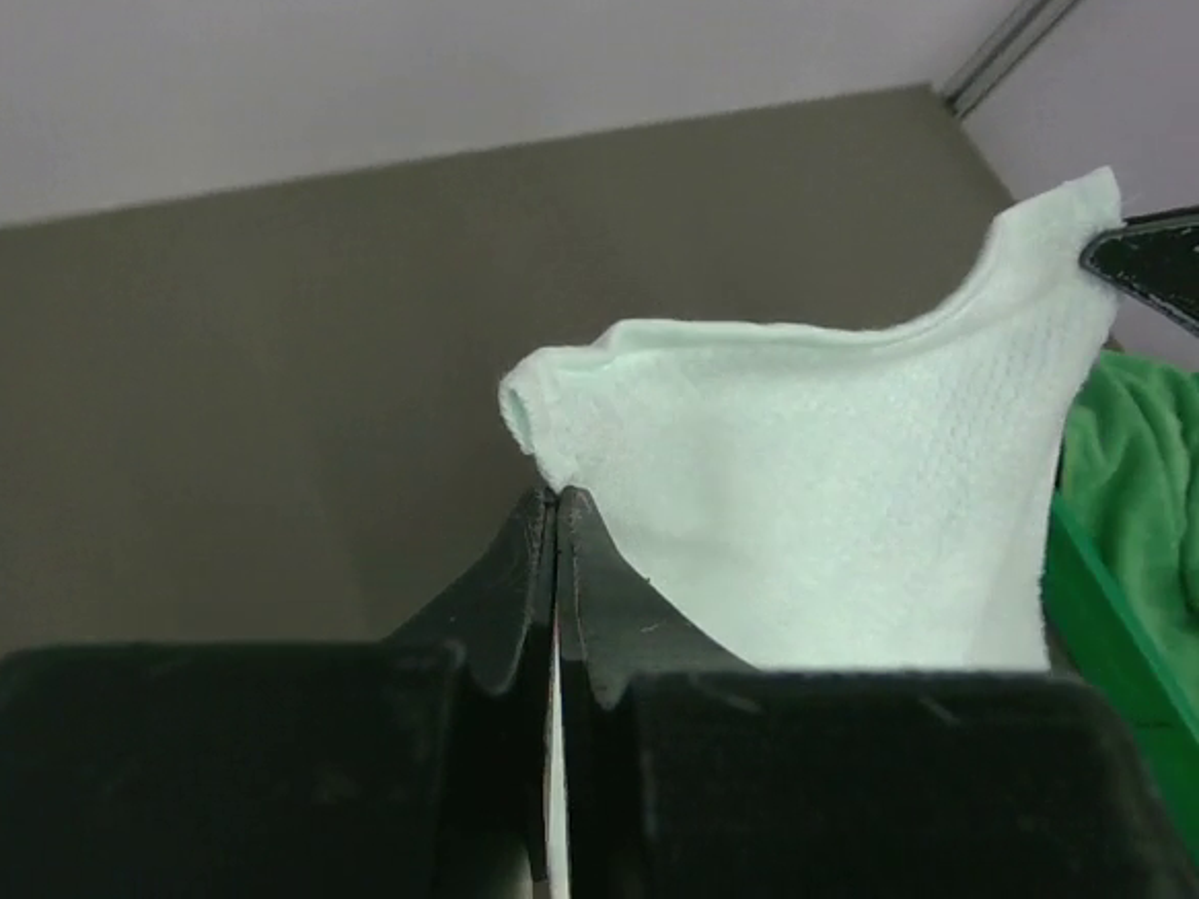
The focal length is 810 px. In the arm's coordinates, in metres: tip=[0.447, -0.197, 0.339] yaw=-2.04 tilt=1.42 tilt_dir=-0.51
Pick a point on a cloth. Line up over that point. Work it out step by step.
Cloth: pixel (831, 492)
Going straight down, the gripper lands at: (405, 746)
Gap right in the picture ≈ 0.088 m
Gap up in the picture ≈ 0.032 m
Picture right, in the arm's axes = (cos(yaw), sin(yaw)) = (cos(-2.04), sin(-2.04)) = (-0.452, -0.892)
Picture up, in the arm's axes = (-sin(yaw), cos(yaw)) = (0.892, -0.452)
Move = gap right * picture right + gap up * picture up = 0.088 * (-0.452, -0.892) + 0.032 * (0.892, -0.452) = (-0.011, -0.093) m
Goal = tip + move = (0.447, -0.197) + (-0.011, -0.093) = (0.436, -0.290) m
Length of the move = sqrt((-0.011)^2 + (-0.093)^2) = 0.094 m
Lined up before moving (within 0.02 m)? 0.094 >= 0.02, so no
